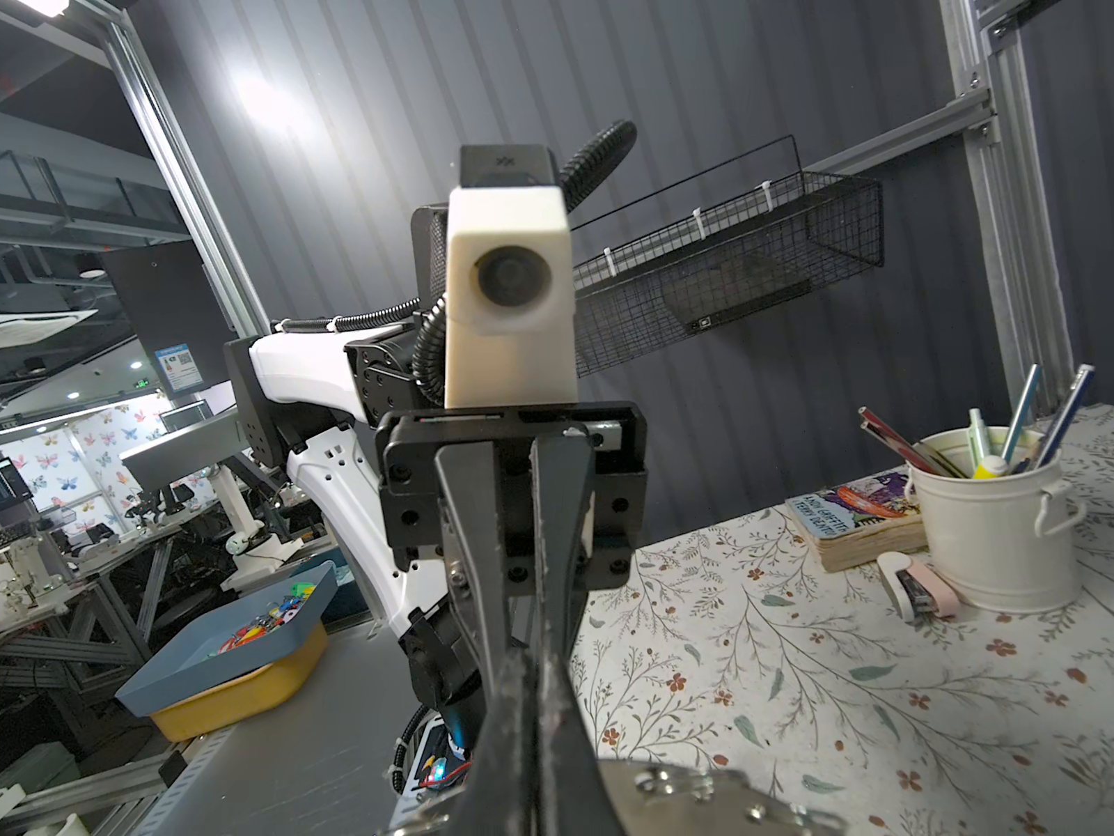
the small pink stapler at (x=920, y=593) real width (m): 0.046
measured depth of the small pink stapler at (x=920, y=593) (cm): 40.3
